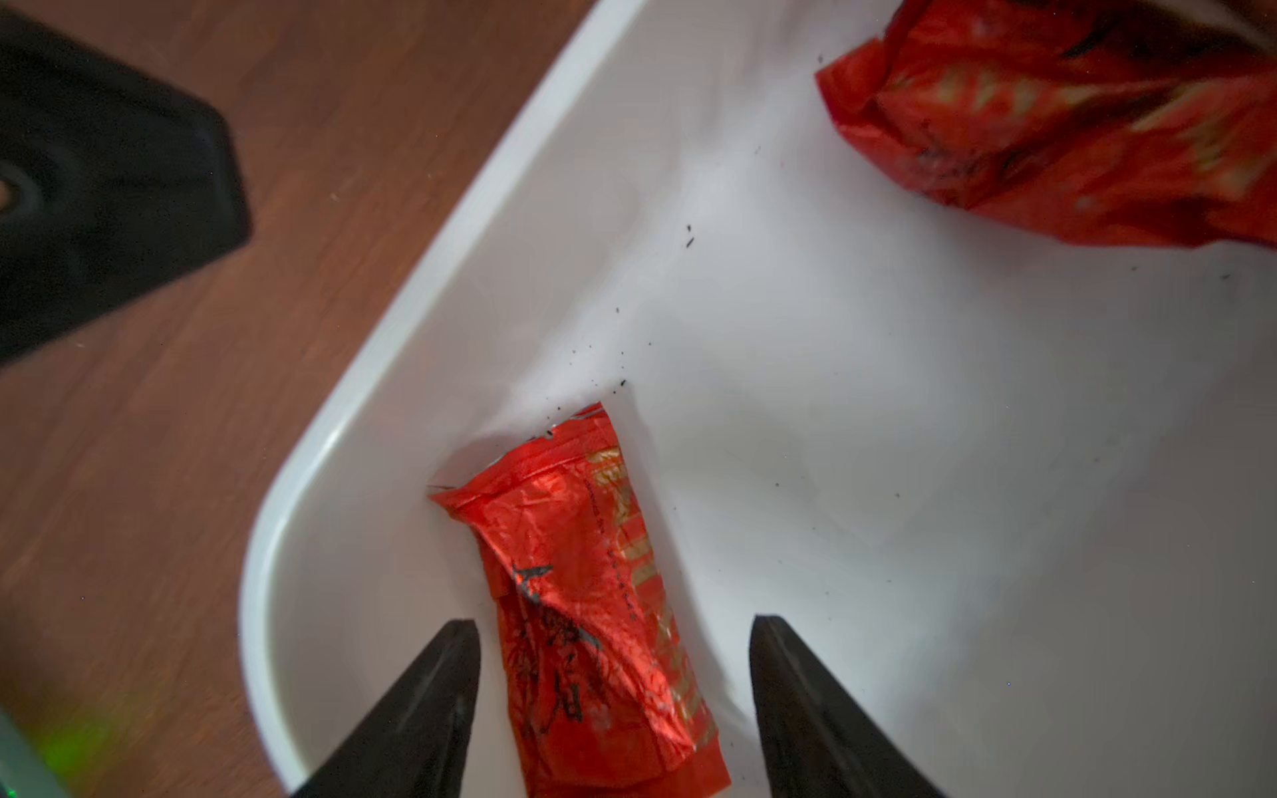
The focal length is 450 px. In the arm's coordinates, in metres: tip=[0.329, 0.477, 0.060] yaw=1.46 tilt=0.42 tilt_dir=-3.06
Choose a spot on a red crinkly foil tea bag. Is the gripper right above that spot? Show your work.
Red crinkly foil tea bag: at (609, 713)
Where the gripper would land: (631, 593)
Offset right in the picture ≈ -0.005 m
Offset up in the picture ≈ -0.028 m
Picture right, in the arm's axes = (cos(yaw), sin(yaw)) = (cos(1.46), sin(1.46)) = (0.111, 0.994)
Picture up, in the arm's axes = (-sin(yaw), cos(yaw)) = (-0.994, 0.111)
Move = offset right · picture right + offset up · picture up = -0.005 · (0.111, 0.994) + (-0.028) · (-0.994, 0.111) = (0.027, -0.008) m
Target = tip + move = (0.329, 0.477) + (0.027, -0.008) = (0.356, 0.469) m
Length of the move = √(0.027² + (-0.008)²) = 0.028 m
Lined up (within 0.02 m)? 0.028 ≥ 0.02, so no
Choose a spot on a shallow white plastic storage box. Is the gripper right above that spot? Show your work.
Shallow white plastic storage box: at (946, 422)
Where the gripper would land: (631, 593)
Offset right in the picture ≈ 0.087 m
Offset up in the picture ≈ 0.043 m
Picture right, in the arm's axes = (cos(yaw), sin(yaw)) = (cos(1.46), sin(1.46)) = (0.111, 0.994)
Picture up, in the arm's axes = (-sin(yaw), cos(yaw)) = (-0.994, 0.111)
Move = offset right · picture right + offset up · picture up = 0.087 · (0.111, 0.994) + 0.043 · (-0.994, 0.111) = (-0.033, 0.091) m
Target = tip + move = (0.329, 0.477) + (-0.033, 0.091) = (0.296, 0.568) m
Length of the move = √((-0.033)² + 0.091²) = 0.097 m
Lined up (within 0.02 m)? 0.097 ≥ 0.02, so no
